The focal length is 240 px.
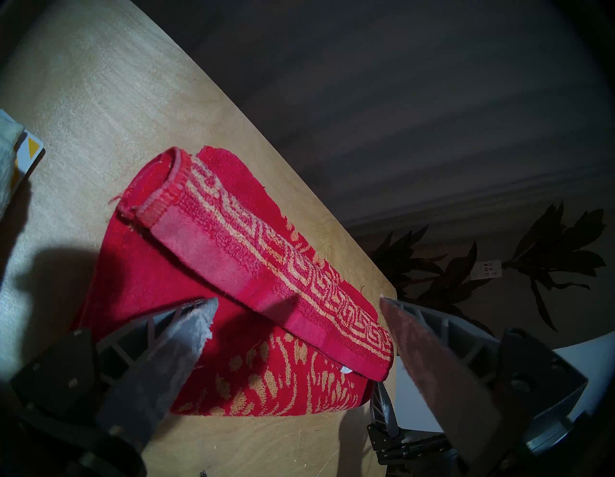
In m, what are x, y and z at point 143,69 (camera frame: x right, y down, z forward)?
(-0.112, -0.118, 0.136)

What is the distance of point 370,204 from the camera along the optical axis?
1.063 m

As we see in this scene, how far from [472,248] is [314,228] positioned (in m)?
0.897

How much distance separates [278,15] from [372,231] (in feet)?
3.293

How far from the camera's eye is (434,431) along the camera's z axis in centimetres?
52.2

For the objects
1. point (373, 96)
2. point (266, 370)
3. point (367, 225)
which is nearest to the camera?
point (266, 370)

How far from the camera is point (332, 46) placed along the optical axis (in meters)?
0.567

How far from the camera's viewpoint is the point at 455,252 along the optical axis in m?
1.182

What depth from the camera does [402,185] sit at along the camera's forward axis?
3.080ft

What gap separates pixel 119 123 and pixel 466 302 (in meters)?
1.260

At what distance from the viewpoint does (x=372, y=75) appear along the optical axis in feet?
2.006

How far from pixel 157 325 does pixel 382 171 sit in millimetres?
940

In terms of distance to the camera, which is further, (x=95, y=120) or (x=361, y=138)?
(x=361, y=138)

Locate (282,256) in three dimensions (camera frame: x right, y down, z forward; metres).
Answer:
(-0.015, 0.013, 0.161)

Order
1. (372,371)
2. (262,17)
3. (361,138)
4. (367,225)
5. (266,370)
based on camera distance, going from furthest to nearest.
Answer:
(367,225) > (361,138) > (262,17) > (372,371) > (266,370)

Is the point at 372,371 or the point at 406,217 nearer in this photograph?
the point at 372,371

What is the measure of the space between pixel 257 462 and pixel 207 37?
35.96 inches

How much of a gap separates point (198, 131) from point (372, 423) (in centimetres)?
36.0

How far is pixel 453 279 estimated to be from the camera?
35.96 inches

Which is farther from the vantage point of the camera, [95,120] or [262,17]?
[262,17]

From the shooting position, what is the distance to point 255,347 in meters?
0.155

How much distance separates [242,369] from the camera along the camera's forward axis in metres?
0.141

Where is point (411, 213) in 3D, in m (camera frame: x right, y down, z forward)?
(0.504, -0.113, 1.065)
